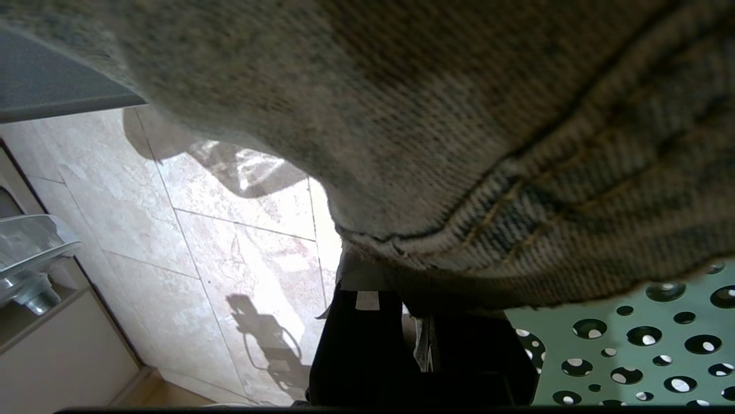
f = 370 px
sensor-to-spot at (36, 170) distance ... 89.7 cm
sensor-to-spot at (674, 361) distance ... 23.2 cm
range to the spot at (214, 322) ... 97.8 cm
camera depth of the spot at (272, 379) ... 103.7 cm
the spot at (210, 321) depth ... 98.2 cm
the spot at (665, 313) vs the spot at (169, 318) closest ... The spot at (665, 313)
the spot at (674, 361) to the spot at (169, 318) dist ... 116.5 cm
dist the spot at (272, 379) to the spot at (36, 170) ... 80.3 cm
